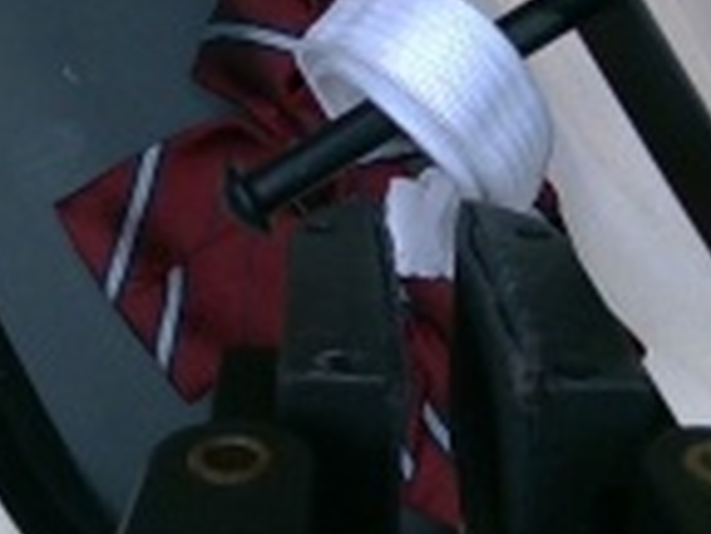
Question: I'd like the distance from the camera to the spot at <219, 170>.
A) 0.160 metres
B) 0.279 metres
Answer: B)

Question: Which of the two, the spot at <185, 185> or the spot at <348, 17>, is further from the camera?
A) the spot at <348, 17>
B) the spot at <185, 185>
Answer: B)

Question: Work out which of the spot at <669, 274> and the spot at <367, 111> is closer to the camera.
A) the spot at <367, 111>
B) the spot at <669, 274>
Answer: A)

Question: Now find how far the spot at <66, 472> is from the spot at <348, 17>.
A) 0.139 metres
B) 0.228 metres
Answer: B)

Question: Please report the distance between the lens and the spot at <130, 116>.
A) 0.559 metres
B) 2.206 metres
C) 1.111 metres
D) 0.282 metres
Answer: D)

